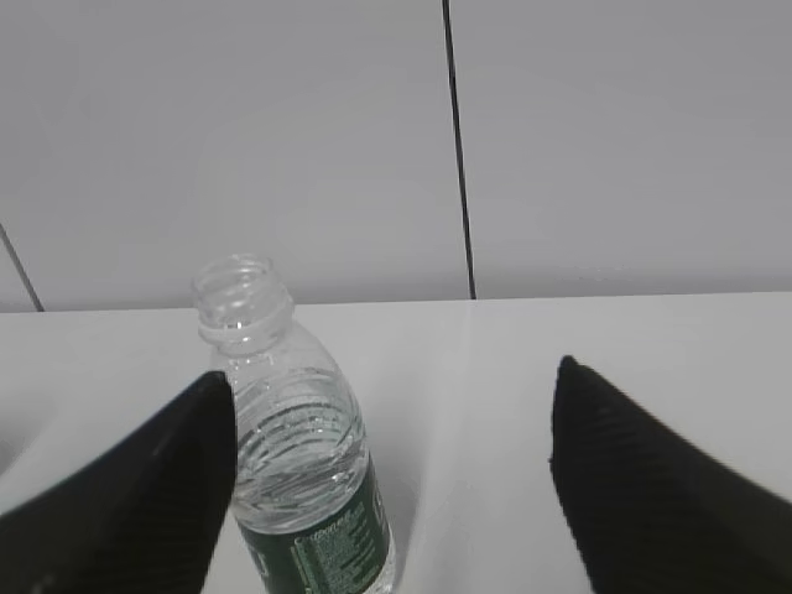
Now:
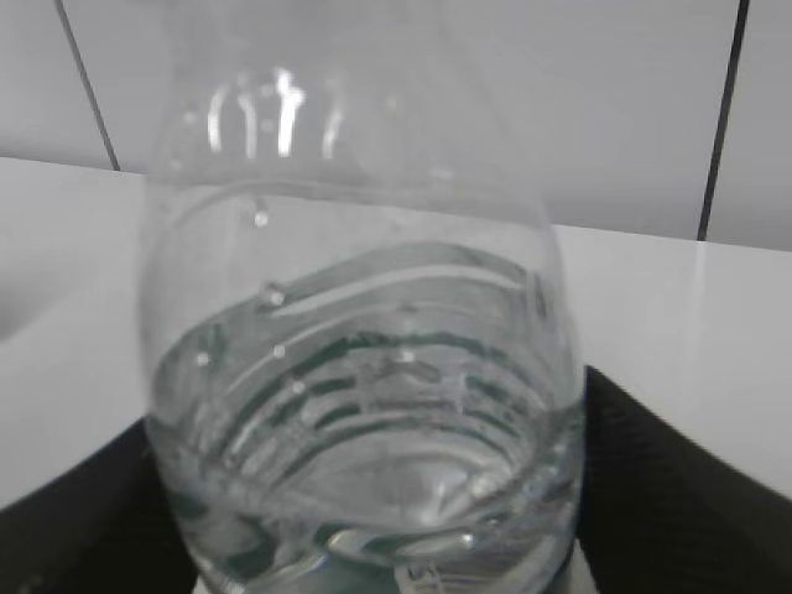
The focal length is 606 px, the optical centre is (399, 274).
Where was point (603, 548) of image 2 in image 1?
on the gripper
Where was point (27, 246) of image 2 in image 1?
out of view
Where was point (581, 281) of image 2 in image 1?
[409, 339]
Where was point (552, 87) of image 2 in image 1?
[373, 219]
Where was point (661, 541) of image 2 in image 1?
on the gripper
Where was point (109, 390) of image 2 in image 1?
hidden
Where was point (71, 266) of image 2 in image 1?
[48, 393]
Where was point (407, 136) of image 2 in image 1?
[285, 257]
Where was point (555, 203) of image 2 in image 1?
[390, 287]
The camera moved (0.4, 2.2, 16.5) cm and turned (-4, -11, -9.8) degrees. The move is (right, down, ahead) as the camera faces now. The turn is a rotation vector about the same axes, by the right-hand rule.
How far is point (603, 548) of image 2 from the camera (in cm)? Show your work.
Same point in image 1: it moves with the camera, so can't triangulate
Estimated depth ≈ 9.9 cm
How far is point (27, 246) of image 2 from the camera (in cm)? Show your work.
Same point in image 1: out of view, so can't triangulate
Estimated depth ≈ 37.3 cm
